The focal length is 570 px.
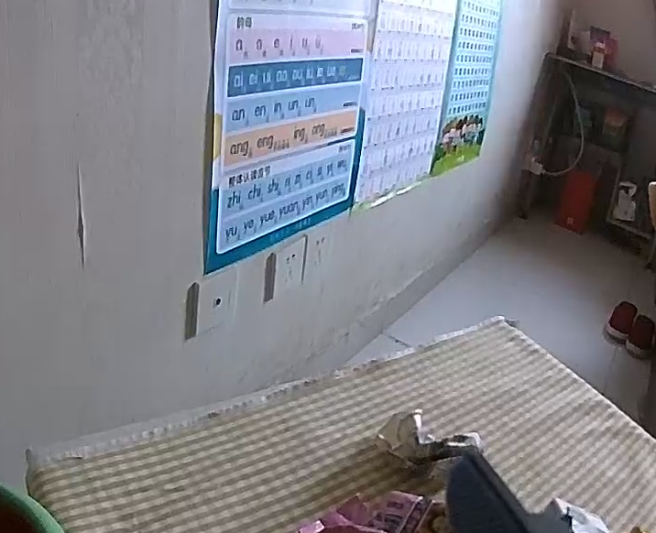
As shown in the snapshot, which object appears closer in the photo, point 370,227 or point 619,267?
point 370,227

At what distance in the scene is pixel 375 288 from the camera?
4.343 feet

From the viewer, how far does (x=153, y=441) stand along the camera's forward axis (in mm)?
411

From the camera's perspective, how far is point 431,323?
1.531m

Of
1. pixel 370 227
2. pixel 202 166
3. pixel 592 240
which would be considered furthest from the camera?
pixel 592 240

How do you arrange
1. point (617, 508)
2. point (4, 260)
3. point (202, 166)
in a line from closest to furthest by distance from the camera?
1. point (617, 508)
2. point (4, 260)
3. point (202, 166)

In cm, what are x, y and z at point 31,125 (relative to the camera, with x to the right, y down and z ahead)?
(-27.2, -13.8, 46.5)

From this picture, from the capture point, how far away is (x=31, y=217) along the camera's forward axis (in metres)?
0.500

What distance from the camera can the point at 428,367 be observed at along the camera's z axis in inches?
22.09

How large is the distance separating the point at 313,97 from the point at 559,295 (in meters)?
1.317

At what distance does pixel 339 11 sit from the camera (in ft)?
2.708

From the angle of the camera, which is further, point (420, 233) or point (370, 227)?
point (420, 233)

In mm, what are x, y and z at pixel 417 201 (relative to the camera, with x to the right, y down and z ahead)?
(220, -157, 1362)

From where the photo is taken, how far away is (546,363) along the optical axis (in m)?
0.601

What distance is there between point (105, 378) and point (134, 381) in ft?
0.180

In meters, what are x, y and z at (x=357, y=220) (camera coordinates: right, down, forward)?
(0.060, -0.092, 1.124)

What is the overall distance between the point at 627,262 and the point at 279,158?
6.384ft

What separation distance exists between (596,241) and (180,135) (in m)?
2.203

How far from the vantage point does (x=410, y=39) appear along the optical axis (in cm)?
105.2

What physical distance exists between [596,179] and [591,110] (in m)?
0.337

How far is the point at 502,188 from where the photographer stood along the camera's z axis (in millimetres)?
2094

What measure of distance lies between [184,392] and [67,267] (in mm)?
338

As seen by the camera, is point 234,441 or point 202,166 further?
point 202,166
